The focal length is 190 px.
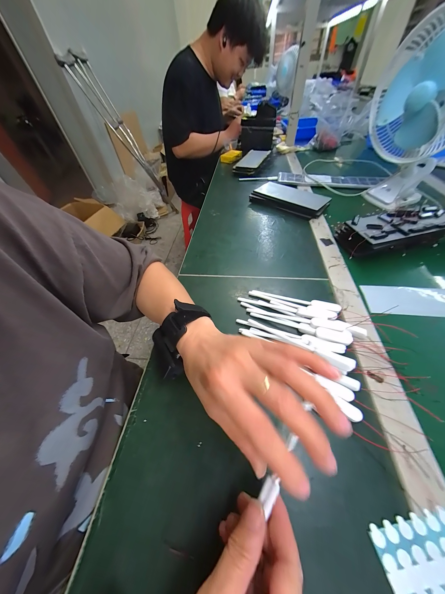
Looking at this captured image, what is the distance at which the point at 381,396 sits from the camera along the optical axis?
0.761 feet

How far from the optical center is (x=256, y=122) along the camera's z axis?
0.78m

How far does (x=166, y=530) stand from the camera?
177 mm

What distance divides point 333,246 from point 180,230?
4.787ft

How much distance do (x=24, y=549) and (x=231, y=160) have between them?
993 millimetres

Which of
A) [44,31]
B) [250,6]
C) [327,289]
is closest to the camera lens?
[327,289]

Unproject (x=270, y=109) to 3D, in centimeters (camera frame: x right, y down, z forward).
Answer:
(19.5, -75.6, 75.9)

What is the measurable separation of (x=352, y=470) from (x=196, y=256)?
1.338ft

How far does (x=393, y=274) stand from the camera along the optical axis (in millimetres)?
431

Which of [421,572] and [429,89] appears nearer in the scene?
[421,572]

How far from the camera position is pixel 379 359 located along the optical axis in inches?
10.05

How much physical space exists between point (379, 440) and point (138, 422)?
0.28 m

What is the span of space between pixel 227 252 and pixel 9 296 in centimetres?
34.5

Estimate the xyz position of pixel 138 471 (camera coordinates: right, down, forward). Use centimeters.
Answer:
(-9.2, 19.0, 20.5)

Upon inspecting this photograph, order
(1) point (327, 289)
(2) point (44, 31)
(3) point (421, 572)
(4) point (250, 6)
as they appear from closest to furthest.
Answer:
(3) point (421, 572) < (1) point (327, 289) < (4) point (250, 6) < (2) point (44, 31)

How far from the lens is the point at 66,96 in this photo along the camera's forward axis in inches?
51.32

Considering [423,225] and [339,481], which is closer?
[339,481]

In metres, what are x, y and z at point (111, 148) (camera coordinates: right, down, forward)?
(-0.926, -1.235, 1.570)

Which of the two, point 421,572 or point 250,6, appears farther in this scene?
point 250,6

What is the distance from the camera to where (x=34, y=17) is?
1064mm

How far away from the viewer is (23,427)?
0.541 ft

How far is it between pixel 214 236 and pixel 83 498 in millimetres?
487

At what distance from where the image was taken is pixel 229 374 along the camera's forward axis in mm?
148
